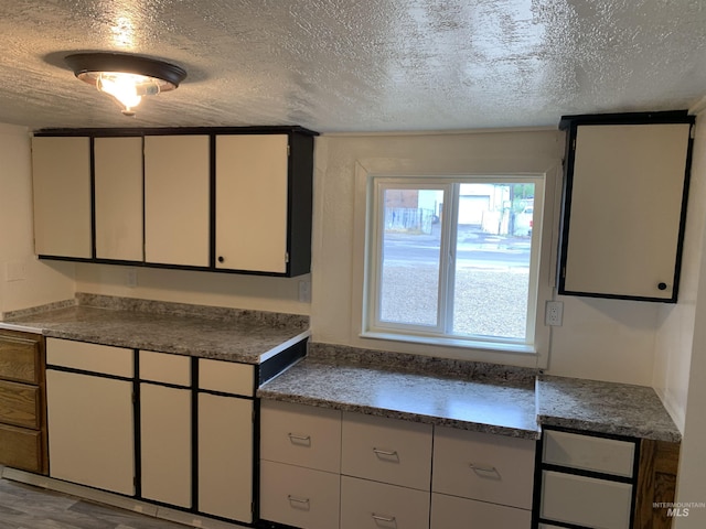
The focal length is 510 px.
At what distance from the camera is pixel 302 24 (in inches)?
46.7

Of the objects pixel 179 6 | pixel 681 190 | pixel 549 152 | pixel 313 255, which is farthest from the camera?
pixel 313 255

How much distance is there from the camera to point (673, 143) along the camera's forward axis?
2080 millimetres

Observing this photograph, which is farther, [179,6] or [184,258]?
[184,258]

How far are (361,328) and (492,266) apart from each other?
0.81m

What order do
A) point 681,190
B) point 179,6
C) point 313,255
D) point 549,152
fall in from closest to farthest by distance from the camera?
point 179,6, point 681,190, point 549,152, point 313,255

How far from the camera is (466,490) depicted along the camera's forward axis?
2.24m

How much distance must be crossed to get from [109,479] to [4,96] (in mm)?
2022

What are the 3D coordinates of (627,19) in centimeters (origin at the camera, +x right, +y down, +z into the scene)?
(59, -53, 110)

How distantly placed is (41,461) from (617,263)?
3.25 meters

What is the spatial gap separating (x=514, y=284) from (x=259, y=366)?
140cm

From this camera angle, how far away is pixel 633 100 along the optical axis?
1896 mm

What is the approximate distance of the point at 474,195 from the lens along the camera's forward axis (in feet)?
9.03

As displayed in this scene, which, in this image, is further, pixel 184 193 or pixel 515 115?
pixel 184 193

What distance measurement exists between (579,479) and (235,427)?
5.22ft

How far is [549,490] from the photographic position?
7.05ft

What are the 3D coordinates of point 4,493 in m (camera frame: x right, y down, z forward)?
(-2.02, 1.33, 2.96)

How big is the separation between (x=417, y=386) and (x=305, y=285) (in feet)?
2.98

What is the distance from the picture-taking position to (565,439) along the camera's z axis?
6.92 feet

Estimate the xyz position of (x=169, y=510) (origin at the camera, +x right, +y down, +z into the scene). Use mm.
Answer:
(-992, 1332, 2748)

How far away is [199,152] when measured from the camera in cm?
283

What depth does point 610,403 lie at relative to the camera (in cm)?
225

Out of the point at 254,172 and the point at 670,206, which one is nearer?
the point at 670,206
